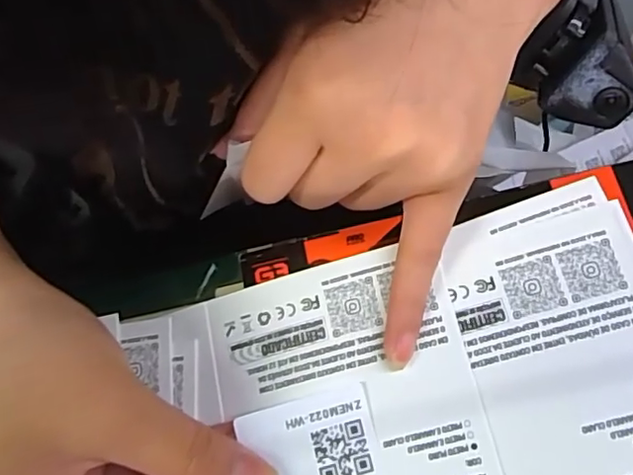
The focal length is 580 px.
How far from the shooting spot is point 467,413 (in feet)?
0.545

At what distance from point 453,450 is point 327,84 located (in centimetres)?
10.8

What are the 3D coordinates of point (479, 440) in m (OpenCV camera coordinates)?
(0.047, 0.059, 0.162)

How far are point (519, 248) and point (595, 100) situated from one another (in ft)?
0.206

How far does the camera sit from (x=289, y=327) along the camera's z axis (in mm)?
191

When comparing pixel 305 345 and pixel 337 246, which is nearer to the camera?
pixel 305 345

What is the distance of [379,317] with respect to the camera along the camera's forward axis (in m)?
0.183

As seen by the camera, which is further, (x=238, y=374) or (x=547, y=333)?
(x=238, y=374)

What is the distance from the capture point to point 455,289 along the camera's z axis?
181 millimetres

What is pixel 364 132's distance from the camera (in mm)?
150

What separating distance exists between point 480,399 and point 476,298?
0.031 m

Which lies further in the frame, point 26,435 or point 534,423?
point 534,423

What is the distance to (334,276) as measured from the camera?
0.192 metres

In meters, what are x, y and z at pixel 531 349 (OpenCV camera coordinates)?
(0.065, 0.034, 0.168)

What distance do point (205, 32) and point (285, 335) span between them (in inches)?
7.01

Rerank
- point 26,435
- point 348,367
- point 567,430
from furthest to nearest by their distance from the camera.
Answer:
1. point 348,367
2. point 567,430
3. point 26,435

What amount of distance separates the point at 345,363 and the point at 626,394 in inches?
3.26

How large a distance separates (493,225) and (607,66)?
0.217 feet

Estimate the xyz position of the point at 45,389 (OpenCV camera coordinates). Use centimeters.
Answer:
(-6.2, 3.5, 13.9)

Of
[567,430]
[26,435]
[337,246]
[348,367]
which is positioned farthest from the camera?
[337,246]

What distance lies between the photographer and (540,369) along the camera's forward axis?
0.545ft

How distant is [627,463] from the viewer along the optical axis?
0.495 feet

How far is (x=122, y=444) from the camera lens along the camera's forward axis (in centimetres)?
14.3
